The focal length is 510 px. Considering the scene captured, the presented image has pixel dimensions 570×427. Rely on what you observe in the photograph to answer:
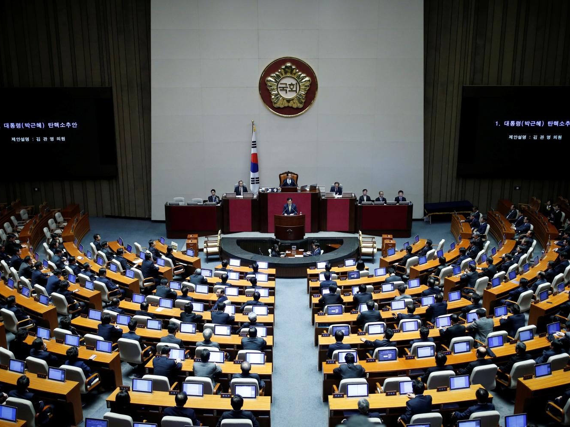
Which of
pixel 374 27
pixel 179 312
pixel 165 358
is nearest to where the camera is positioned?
pixel 165 358

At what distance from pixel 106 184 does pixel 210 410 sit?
14.2m

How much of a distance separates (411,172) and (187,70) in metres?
8.88

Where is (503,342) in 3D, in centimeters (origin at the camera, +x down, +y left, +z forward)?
(207, -351, 812)

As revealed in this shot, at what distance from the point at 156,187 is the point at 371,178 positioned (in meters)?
7.95

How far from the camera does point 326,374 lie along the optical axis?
7.64 metres

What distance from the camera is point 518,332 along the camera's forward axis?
8.28m

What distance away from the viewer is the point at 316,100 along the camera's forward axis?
59.3 feet

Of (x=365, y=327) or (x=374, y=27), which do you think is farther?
(x=374, y=27)

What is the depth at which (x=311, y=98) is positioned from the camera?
18.1 m

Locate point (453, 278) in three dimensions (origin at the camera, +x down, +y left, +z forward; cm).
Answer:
(144, -373, 1121)

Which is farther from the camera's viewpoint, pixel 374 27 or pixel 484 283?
pixel 374 27

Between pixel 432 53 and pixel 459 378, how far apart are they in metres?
14.4

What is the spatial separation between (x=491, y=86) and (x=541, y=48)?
95.6 inches

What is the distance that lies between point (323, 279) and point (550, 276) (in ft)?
16.2

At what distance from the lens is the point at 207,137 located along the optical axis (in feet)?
60.2

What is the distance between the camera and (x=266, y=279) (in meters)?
11.8

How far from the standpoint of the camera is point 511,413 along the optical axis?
7.41m

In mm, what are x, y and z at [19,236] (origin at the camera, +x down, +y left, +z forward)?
(649, 7523, 14372)

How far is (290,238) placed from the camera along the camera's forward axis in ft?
49.5

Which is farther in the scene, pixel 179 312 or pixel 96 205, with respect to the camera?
pixel 96 205

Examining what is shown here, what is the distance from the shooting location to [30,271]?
38.1 ft

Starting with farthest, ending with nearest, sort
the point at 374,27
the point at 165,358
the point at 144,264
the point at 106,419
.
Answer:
the point at 374,27 > the point at 144,264 > the point at 165,358 > the point at 106,419
